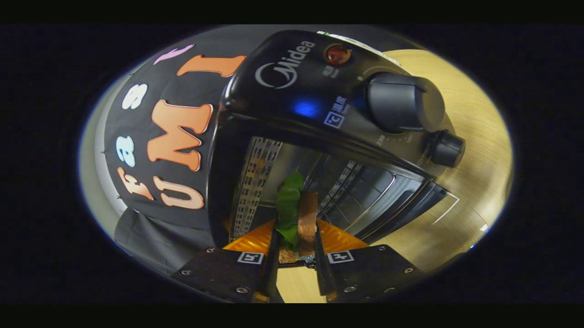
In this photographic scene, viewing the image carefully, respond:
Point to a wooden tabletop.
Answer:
[474, 136]

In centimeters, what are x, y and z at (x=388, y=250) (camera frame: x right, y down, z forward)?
(5.5, 5.5, 6.2)

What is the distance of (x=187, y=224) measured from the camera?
2.253 feet

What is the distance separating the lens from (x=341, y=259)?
63 mm

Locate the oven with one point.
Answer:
(319, 132)

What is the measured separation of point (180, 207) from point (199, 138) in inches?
19.10

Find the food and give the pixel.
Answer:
(299,214)

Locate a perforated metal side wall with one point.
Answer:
(253,182)

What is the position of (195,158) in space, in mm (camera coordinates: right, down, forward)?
(-391, -50, 487)

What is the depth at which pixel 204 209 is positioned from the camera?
0.66m

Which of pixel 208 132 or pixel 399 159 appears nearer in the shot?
pixel 399 159

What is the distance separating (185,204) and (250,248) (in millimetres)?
763

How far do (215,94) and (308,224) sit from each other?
0.51 m

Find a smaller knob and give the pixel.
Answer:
(447,148)

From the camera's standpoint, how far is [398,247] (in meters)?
0.12

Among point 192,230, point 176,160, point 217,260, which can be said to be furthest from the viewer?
point 192,230

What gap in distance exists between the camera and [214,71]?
323 mm

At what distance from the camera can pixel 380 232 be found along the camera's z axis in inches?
5.21

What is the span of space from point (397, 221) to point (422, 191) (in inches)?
1.74

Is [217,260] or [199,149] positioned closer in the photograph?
[217,260]

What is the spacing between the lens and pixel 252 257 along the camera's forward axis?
6.8 cm

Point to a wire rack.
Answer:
(360, 191)

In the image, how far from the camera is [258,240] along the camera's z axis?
98 millimetres
